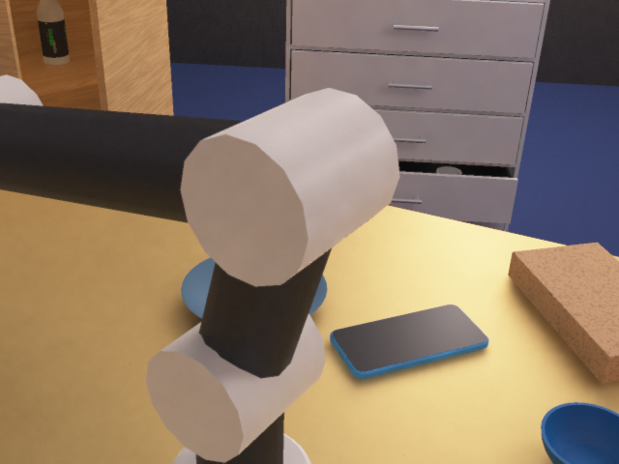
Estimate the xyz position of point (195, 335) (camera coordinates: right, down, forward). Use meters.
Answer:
(-0.070, 0.064, 0.466)

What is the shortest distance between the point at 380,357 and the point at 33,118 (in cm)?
37.9

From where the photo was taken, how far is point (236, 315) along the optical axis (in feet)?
1.399

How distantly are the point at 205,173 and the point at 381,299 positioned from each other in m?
0.459

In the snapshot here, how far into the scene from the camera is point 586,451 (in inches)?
24.12

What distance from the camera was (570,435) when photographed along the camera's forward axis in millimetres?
623

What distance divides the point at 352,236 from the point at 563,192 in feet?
6.040

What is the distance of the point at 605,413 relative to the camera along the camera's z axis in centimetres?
61.8

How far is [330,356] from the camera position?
717 mm

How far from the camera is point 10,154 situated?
0.490 metres

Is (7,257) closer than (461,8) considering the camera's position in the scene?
Yes

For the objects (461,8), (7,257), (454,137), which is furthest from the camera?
(454,137)

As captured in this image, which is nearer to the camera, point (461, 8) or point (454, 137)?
point (461, 8)

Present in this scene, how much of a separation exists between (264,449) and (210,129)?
22.1cm

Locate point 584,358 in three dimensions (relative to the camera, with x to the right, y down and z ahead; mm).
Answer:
(264, 121, 715)

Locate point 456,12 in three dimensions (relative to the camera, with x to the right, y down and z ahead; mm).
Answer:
(357, -536, 1822)

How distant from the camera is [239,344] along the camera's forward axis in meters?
0.439

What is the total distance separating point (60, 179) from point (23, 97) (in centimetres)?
13.0

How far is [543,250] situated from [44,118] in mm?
566

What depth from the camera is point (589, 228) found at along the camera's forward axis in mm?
2345

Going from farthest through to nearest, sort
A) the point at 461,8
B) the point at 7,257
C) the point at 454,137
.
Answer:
1. the point at 454,137
2. the point at 461,8
3. the point at 7,257

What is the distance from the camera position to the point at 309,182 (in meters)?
0.351
